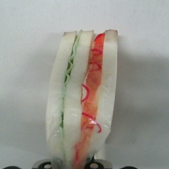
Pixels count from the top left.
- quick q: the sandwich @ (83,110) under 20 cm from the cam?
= Yes
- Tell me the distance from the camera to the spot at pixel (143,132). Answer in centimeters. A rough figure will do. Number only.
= 22
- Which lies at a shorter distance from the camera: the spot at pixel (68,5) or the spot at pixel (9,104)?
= spot at pixel (68,5)
